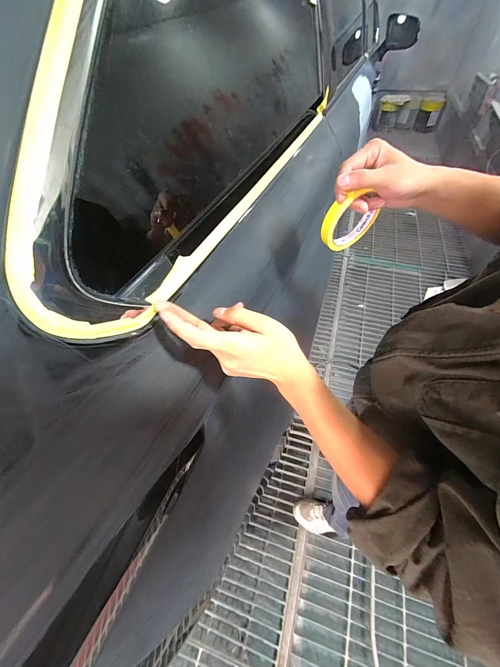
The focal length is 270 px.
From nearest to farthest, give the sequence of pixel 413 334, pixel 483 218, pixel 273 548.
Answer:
pixel 413 334, pixel 483 218, pixel 273 548

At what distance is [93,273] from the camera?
651mm

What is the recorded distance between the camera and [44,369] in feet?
0.676

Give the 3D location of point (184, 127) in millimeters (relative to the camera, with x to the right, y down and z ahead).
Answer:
(-293, -917, 1205)

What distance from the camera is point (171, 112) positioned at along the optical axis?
3.536 ft

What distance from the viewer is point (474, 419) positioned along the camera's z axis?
242 mm

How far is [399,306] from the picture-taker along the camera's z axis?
1.860 metres

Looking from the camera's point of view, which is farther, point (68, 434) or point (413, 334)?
point (413, 334)

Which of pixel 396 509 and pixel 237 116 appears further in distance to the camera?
pixel 237 116

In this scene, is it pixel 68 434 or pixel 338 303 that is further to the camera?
pixel 338 303

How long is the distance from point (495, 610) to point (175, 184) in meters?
1.736

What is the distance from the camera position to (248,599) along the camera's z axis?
1.040m

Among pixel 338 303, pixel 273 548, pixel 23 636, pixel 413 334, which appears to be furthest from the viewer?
pixel 338 303

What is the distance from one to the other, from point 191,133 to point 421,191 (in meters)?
1.296

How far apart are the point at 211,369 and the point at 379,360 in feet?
0.709

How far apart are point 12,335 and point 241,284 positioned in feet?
0.865

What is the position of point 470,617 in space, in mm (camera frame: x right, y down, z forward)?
(159, 205, 196)

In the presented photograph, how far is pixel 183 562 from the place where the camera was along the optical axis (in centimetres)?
36.9

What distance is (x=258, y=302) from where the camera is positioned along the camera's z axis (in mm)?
413

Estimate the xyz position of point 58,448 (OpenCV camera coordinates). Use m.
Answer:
(-0.156, 0.094, 0.221)

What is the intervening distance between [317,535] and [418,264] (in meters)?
1.906

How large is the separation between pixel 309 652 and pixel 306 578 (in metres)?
0.190

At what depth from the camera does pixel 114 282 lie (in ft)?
2.238
